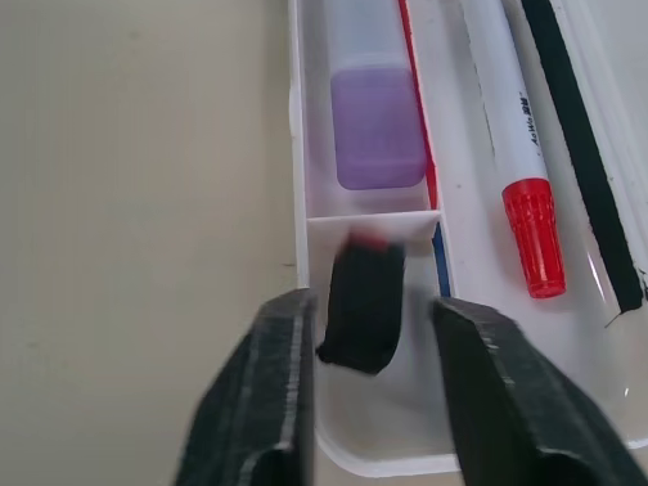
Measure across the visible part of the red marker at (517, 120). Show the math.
Real size ~ 1.2 cm
Endpoints: (489, 128), (533, 117)
Apparent size = sqrt((533 - 489)**2 + (128 - 117)**2) = 45 px
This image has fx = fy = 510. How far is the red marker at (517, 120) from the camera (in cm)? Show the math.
Distance = focal length * real size / apparent size = 510 * 1.2 / 45 = 13.6 cm
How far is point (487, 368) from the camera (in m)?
0.072
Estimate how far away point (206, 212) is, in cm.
14.6
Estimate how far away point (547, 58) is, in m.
0.159
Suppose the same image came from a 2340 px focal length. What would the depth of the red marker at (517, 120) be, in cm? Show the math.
Distance = focal length * real size / apparent size = 2340 * 1.2 / 45 = 62.4 cm
